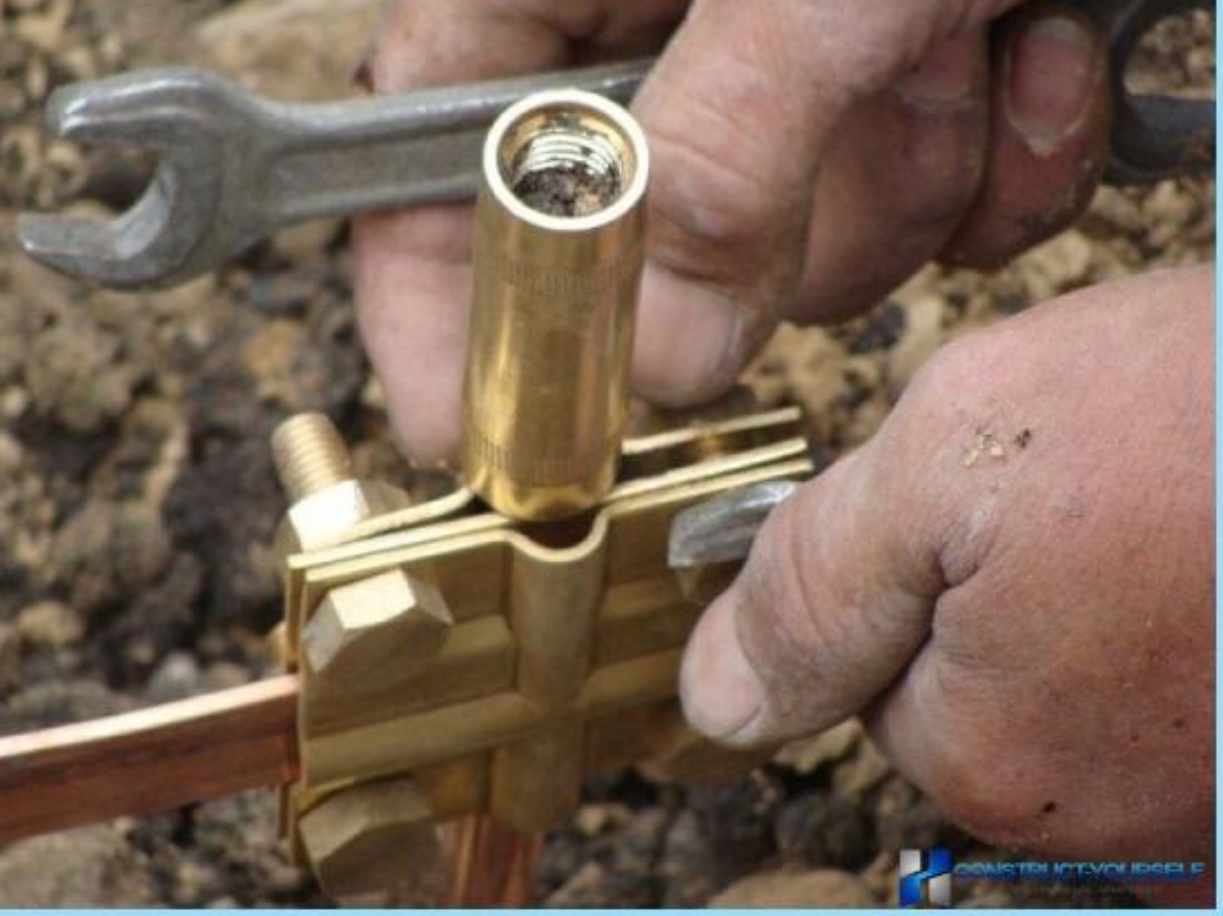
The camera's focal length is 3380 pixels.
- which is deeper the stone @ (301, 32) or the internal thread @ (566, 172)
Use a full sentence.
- Comparing the stone @ (301, 32) with the internal thread @ (566, 172), the object at greater depth is the stone.
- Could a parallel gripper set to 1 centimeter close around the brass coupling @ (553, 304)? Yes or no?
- No.
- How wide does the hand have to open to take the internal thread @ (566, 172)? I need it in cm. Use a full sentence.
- From the image, the width of the internal thread @ (566, 172) is estimated at 1.5 centimeters.
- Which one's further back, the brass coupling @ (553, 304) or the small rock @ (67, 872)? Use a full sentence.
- Ranking the brass coupling @ (553, 304) and the small rock @ (67, 872) by depth, the farther comes out as the small rock.
